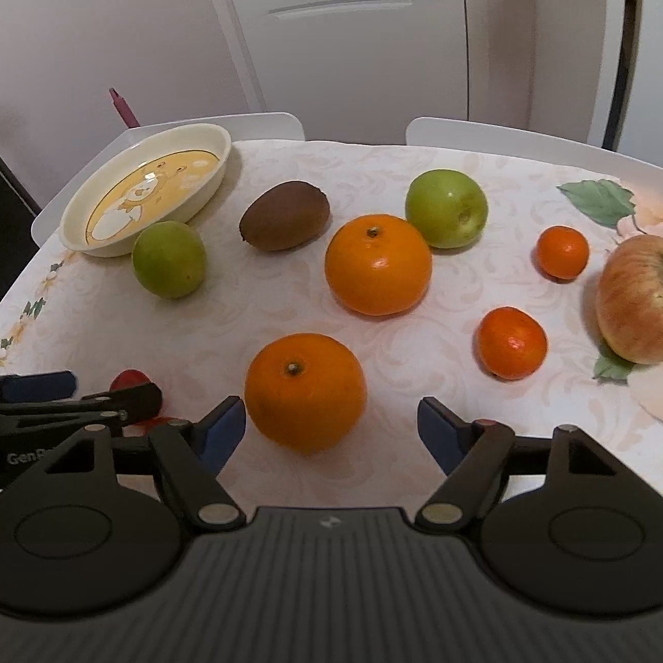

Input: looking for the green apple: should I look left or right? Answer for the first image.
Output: right
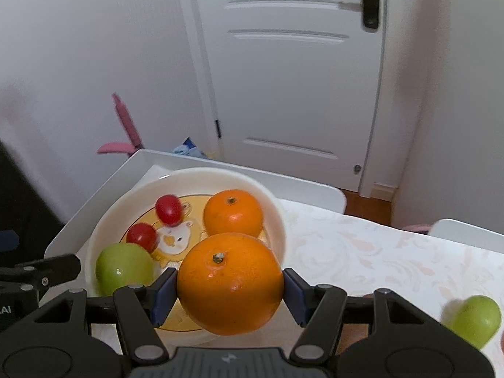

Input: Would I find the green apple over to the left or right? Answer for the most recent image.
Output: left
